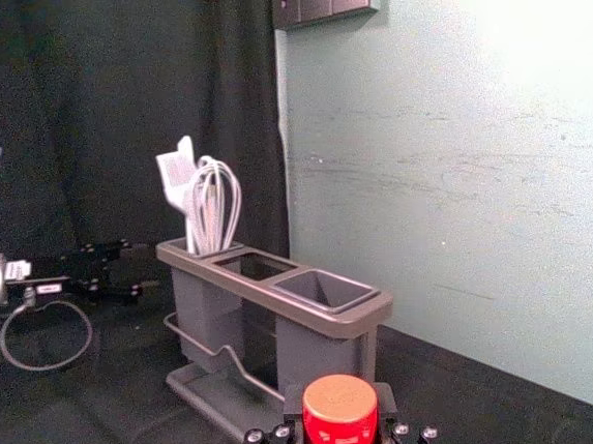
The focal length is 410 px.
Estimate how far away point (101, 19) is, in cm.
75.5
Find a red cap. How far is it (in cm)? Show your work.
Position in the image: (338, 401)
Edges: (303, 421), (376, 421)
Size in the image = 376 - 303 = 73 px
Real size ≈ 2.3 cm
Distance = focal length * real size / size in the image = 410 * 2.3 / 73 = 12.9 cm
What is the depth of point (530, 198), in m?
0.68
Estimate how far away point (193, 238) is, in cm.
39.3
